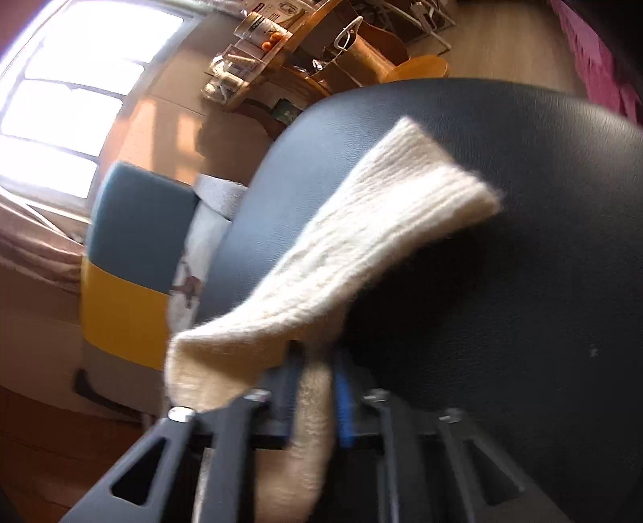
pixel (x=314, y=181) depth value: 18 centimeters
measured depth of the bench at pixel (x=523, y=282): 7 centimeters
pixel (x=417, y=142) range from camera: 10 centimeters
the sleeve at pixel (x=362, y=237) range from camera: 10 centimeters
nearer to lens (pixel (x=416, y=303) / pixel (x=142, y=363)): Pixel (x=416, y=303)
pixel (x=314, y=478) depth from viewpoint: 9 centimeters
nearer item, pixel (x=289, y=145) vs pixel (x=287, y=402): Pixel (x=287, y=402)
